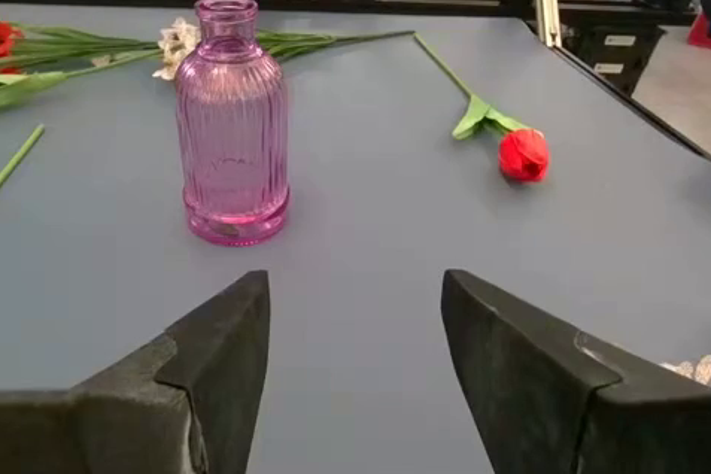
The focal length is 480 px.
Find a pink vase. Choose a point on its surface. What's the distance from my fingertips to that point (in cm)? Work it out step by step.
Where the fingertips would meet: pixel (356, 294), depth ≈ 11.0 cm
Pink vase: pixel (228, 125), depth ≈ 24.7 cm
Ahead = object depth - fingertip depth = 24.7 - 11.0 = 13.7 cm
Right of the fingertips ≈ -5.3 cm
Down from the fingertips ≈ -6.2 cm
Distance = √(ahead² + right² + down²) = √(13.7² + (-5.3)² + (-6.2)²) = 15.9 cm
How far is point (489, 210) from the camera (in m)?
0.334
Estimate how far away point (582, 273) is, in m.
0.291
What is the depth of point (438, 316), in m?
0.259
